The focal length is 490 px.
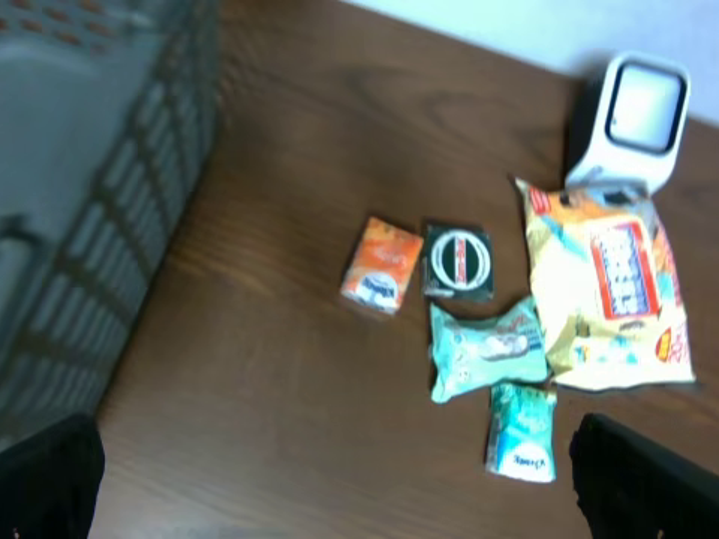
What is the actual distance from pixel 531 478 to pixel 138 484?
313 mm

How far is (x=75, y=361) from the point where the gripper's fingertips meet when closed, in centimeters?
21.9

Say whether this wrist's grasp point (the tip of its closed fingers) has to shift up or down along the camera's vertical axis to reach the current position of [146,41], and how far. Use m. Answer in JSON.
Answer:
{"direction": "up", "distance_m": 0.119}

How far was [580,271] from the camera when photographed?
1.481 ft

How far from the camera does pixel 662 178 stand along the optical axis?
19.09 inches

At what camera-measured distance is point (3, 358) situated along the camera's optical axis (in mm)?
170

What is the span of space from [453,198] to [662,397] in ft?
0.901

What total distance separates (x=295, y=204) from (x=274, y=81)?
13.9 centimetres

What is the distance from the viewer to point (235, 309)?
0.422 m

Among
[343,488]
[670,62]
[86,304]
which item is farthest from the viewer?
[670,62]

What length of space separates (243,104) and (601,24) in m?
0.372

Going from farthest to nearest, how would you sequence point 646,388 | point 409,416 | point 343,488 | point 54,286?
point 646,388, point 409,416, point 343,488, point 54,286

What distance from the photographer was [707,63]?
0.520m

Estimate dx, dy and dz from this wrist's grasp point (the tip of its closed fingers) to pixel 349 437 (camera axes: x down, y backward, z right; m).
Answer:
(0.108, -0.314, -0.003)

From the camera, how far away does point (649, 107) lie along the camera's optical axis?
47.7 cm

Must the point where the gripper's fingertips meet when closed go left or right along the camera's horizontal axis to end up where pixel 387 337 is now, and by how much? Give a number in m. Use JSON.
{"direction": "right", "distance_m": 0.030}

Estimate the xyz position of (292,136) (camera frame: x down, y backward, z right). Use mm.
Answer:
(-132, -482, -67)

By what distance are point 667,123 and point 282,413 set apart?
0.451 meters

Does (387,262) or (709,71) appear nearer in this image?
(387,262)

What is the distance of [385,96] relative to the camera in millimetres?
517

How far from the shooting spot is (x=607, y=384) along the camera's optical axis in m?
0.425

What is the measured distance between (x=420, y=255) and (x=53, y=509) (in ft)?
1.286

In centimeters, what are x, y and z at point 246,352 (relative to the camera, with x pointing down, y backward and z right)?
(7.1, -41.3, -9.8)

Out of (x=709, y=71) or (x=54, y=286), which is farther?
(x=709, y=71)

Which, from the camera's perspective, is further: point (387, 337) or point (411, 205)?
point (411, 205)

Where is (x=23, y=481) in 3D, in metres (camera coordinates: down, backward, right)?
(0.034, -0.073, -0.053)

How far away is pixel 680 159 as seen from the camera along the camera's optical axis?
0.566 m
